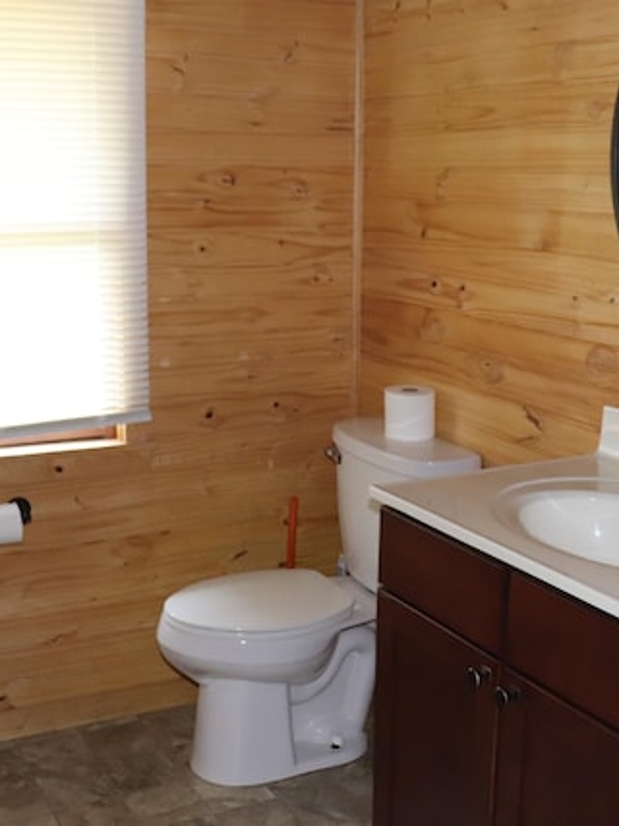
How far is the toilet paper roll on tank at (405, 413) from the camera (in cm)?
279.3
